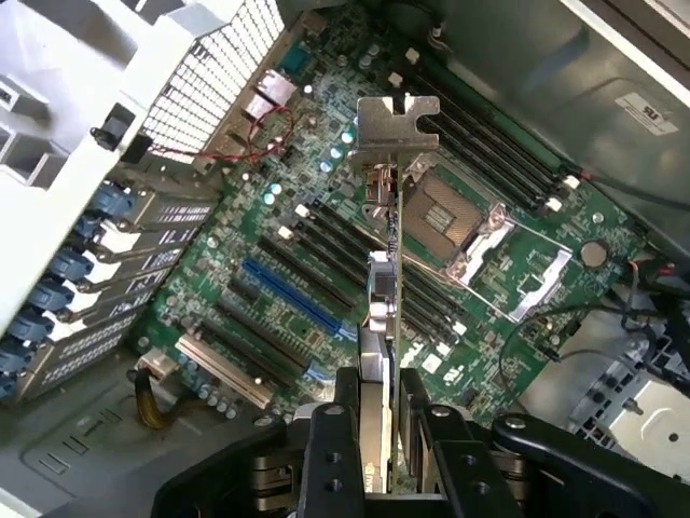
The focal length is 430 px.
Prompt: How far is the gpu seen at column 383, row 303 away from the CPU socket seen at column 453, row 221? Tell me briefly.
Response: roughly 19.2 cm

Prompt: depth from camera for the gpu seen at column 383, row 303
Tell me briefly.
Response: Around 15.0 cm.

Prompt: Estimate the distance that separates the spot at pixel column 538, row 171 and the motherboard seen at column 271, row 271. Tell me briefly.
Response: I'd say 21.8 cm.

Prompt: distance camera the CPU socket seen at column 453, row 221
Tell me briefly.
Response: 32.3 cm.

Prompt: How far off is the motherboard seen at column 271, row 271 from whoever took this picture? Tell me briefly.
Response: Estimated at 33.3 cm.

